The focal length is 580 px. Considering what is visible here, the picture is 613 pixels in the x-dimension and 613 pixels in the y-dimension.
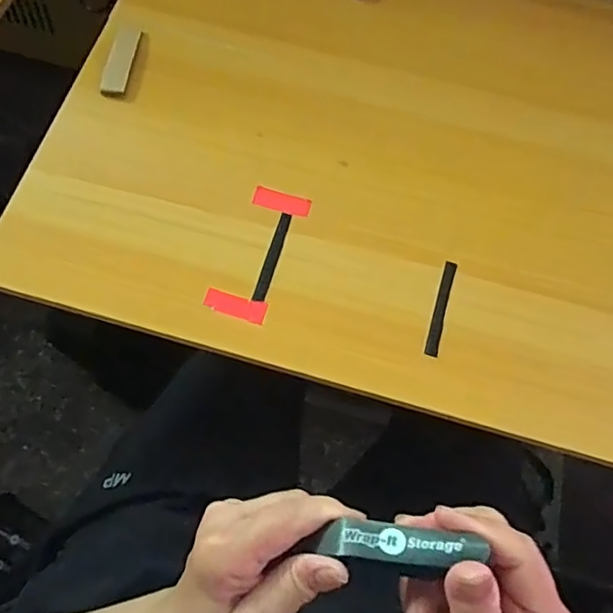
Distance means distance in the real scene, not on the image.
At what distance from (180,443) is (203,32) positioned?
41.0cm

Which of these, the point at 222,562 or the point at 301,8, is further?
the point at 301,8

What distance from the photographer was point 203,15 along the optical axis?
576mm

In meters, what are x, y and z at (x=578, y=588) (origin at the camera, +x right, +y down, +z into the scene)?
(0.356, 0.375, 0.812)

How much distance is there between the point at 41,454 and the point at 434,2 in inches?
33.82

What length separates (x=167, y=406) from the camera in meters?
0.56

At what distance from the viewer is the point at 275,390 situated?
55.7 centimetres

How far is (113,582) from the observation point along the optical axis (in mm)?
434

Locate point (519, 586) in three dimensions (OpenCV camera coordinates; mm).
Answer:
(98, 132, 286)

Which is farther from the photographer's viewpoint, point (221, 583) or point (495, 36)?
point (495, 36)

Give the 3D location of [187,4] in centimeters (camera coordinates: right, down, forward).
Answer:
(-12.2, -30.5, 56.9)

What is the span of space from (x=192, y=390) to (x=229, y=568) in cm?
29.3

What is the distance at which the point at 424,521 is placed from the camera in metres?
0.30

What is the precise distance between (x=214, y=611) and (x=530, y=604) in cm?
15.0

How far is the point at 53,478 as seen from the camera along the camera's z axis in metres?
0.91

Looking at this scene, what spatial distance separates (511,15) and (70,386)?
836mm

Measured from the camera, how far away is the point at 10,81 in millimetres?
1138

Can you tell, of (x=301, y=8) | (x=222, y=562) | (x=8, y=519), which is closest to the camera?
(x=222, y=562)

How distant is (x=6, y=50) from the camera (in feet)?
3.58

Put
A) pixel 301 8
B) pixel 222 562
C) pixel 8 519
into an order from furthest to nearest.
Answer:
pixel 8 519
pixel 301 8
pixel 222 562

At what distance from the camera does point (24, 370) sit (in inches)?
37.65

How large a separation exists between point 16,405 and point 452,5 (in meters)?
0.87
